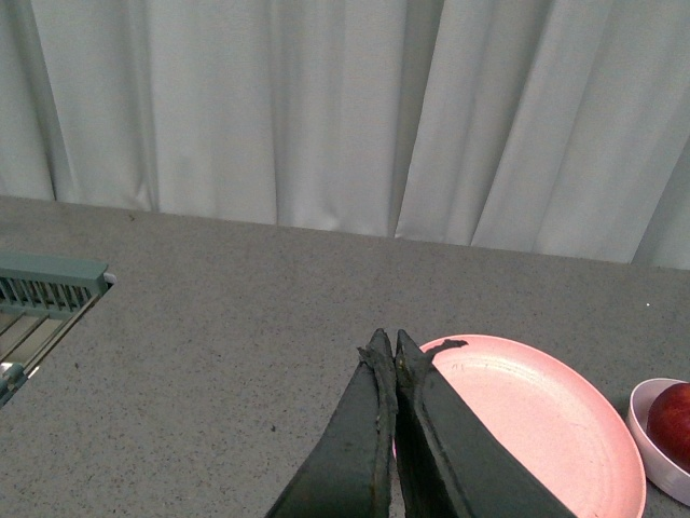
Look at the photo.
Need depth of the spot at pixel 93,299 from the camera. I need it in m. around 0.579 m
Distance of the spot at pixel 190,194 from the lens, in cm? around 73.0 cm
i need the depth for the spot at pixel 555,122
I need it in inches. around 23.3 in
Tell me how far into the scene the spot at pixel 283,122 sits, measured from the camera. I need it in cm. around 65.4 cm
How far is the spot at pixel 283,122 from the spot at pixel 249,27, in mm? around 134 mm
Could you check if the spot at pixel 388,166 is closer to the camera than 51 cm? no
